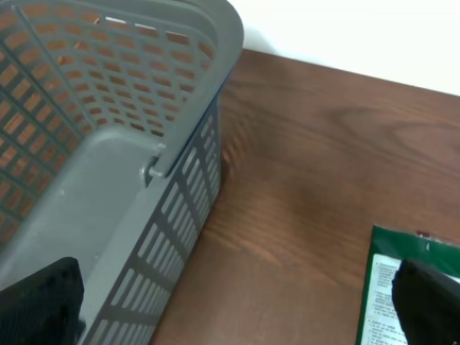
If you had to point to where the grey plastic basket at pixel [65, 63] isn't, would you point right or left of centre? Right.
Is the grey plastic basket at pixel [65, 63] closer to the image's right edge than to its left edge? No.
